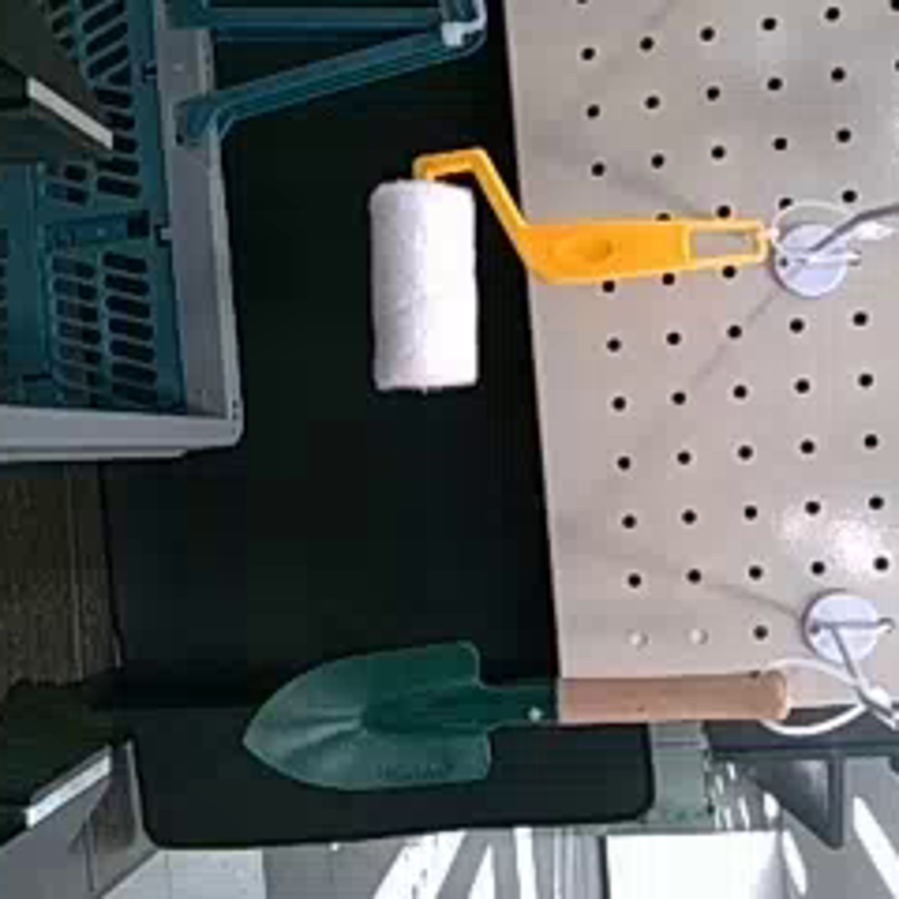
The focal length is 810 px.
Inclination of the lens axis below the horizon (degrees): 78
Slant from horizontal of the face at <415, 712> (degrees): 20
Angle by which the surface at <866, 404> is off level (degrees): 2
